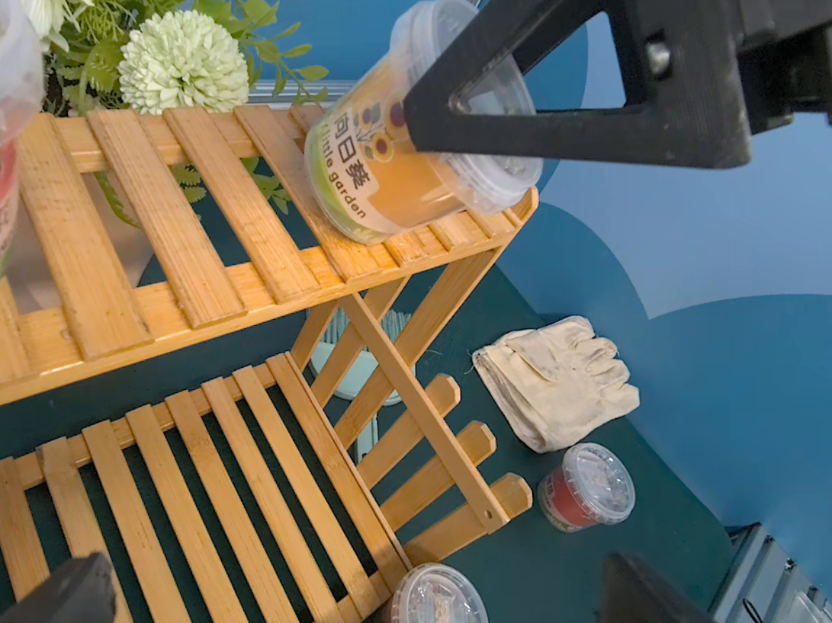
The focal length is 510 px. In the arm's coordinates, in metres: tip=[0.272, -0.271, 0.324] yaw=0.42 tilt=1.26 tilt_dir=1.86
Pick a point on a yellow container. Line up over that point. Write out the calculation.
Yellow container: at (364, 169)
Going straight down, the gripper lands: below the picture
Offset right in the picture ≈ 0.004 m
Offset up in the picture ≈ 0.117 m
Picture right, in the arm's axes = (cos(yaw), sin(yaw)) = (cos(0.42), sin(0.42)) = (0.913, 0.408)
Picture up, in the arm's axes = (-sin(yaw), cos(yaw)) = (-0.408, 0.913)
Move = offset right × picture right + offset up × picture up = 0.004 × (0.913, 0.408) + 0.117 × (-0.408, 0.913) = (-0.044, 0.108) m
Target = tip + move = (0.272, -0.271) + (-0.044, 0.108) = (0.228, -0.163) m
Distance to move = √((-0.044)² + 0.108²) = 0.117 m
Lined up already (within 0.02 m)? 0.117 ≥ 0.02, so no
